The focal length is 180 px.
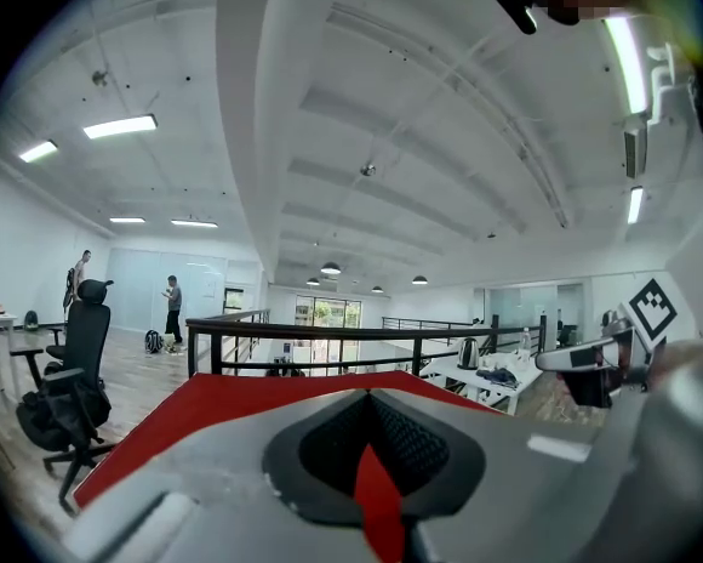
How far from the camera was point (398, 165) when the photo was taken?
296.2 centimetres

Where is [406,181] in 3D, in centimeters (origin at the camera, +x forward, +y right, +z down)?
(333.0, 106.6, -200.2)

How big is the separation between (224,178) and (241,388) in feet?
14.757

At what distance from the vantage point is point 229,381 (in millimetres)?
713

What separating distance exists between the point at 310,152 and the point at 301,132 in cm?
41.8

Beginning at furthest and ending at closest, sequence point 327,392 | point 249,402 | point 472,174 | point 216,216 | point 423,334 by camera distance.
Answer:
1. point 216,216
2. point 472,174
3. point 423,334
4. point 327,392
5. point 249,402

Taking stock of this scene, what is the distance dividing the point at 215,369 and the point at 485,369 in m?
1.721

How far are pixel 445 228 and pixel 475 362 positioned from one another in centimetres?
461.9

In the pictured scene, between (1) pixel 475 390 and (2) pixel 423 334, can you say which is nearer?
(1) pixel 475 390

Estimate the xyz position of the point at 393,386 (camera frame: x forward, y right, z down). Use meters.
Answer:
(0.838, 0.213, 0.540)

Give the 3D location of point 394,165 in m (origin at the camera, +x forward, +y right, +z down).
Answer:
(2.966, 0.742, -2.088)

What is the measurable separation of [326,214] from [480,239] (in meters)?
4.626

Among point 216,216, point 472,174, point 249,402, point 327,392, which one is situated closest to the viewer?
point 249,402

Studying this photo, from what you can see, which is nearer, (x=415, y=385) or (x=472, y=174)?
(x=415, y=385)

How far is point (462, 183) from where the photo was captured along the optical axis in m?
2.757

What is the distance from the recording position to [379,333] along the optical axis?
1230mm

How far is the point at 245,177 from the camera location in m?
1.356

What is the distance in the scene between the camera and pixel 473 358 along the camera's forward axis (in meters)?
1.042

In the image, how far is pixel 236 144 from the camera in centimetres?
100.4

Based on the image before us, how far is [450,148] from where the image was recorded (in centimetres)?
228.9

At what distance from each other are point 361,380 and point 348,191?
376.6 centimetres

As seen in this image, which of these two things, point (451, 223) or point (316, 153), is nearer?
point (316, 153)

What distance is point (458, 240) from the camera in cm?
531.4
